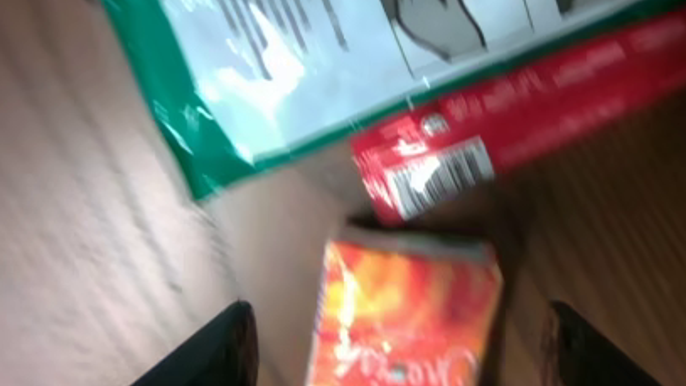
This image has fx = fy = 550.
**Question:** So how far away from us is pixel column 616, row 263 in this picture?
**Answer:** 178 mm.

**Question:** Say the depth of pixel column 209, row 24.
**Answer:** 164 mm.

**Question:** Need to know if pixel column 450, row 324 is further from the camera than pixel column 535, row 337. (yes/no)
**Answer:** No.

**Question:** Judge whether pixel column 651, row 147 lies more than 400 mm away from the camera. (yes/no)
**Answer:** No.

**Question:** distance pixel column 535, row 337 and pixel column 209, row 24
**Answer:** 147 mm.

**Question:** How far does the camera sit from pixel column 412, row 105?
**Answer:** 166 mm.

